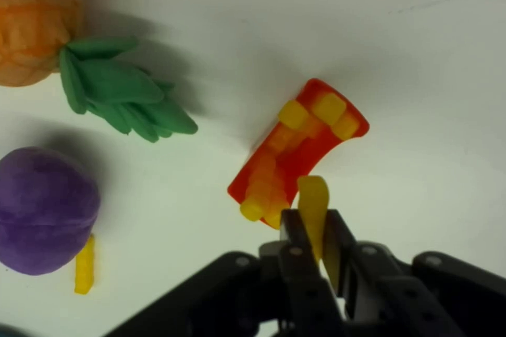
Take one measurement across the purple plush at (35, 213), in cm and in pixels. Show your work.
Physical span: about 7.8 cm
Endpoints: (15, 270), (57, 154)
Span in the image = sqrt((57 - 15)^2 + (270 - 154)^2) = 123 px
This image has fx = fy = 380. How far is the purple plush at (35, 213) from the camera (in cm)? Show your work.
Distance = focal length * physical span / span in the image = 380 * 7.8 / 123 = 24.1 cm
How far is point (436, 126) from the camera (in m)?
0.239
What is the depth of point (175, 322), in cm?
9.4
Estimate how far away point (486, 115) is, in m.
0.233
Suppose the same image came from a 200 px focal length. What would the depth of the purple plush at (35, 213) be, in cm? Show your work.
Distance = focal length * physical span / span in the image = 200 * 7.8 / 123 = 12.7 cm
